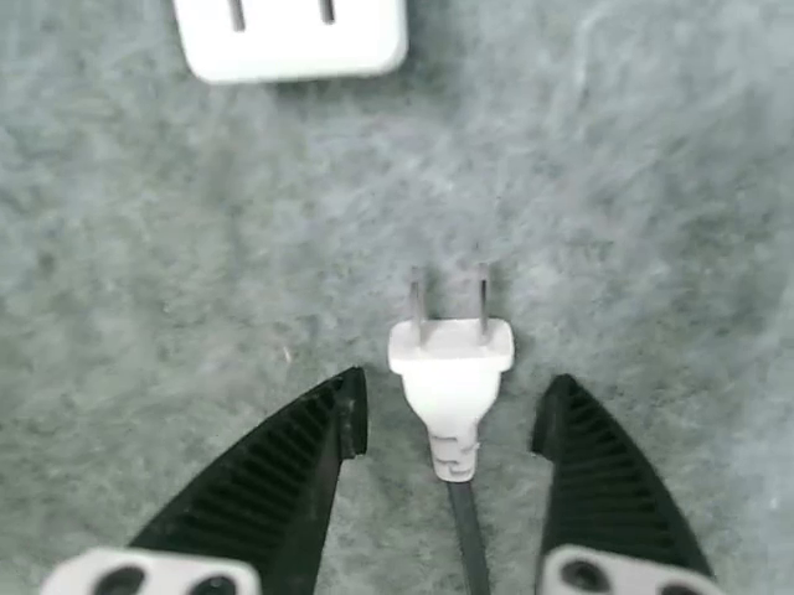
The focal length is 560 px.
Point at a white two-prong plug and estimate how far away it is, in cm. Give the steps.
Location: (450, 362)
Endpoints: (404, 392), (514, 348)
Size in pixels = sqrt((514 - 404)^2 + (392 - 348)^2) = 118 px
Real size: about 2.4 cm
Distance from the camera = focal length * real size / size in pixels = 560 * 2.4 / 118 = 11.4 cm
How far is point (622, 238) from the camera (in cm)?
10.8
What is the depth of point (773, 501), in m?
0.136
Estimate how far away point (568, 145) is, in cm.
10.0
